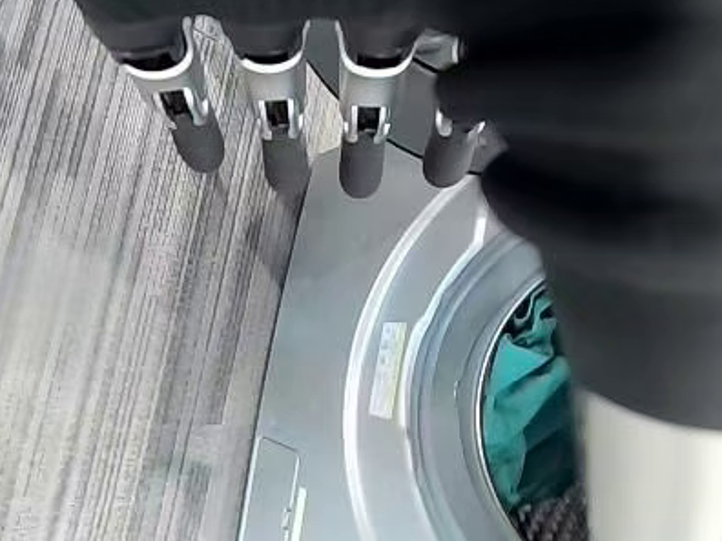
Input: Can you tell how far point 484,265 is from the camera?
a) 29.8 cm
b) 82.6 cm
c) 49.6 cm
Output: c
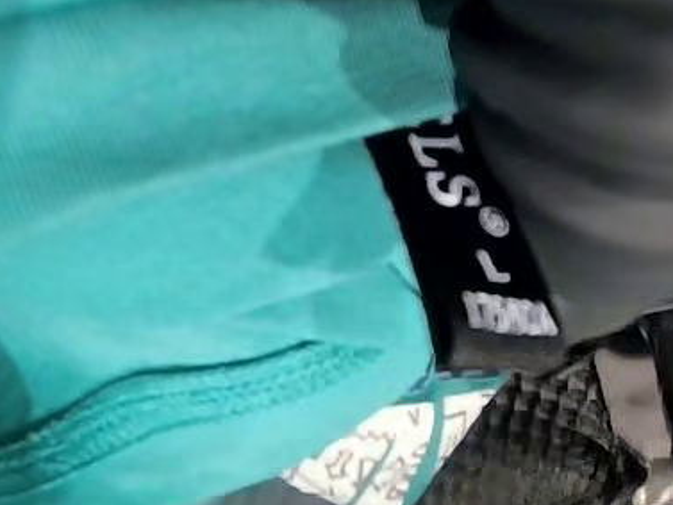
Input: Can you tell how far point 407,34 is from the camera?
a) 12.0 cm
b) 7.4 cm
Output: b
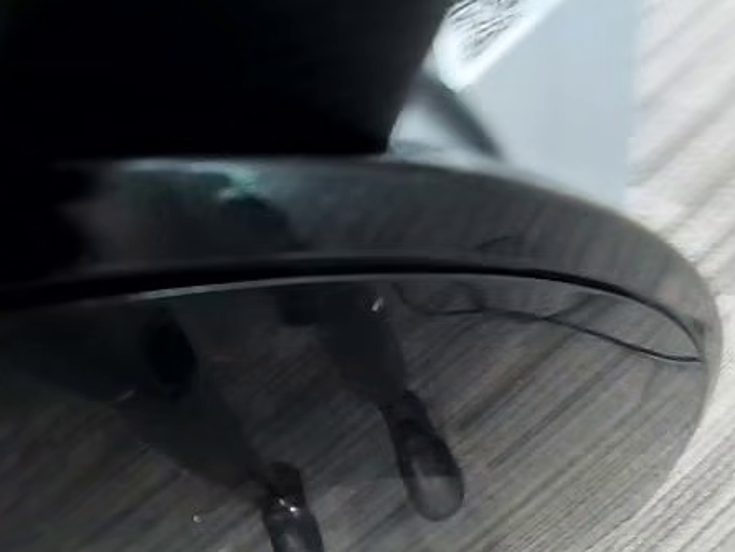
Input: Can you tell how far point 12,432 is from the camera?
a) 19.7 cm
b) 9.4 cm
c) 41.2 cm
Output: b
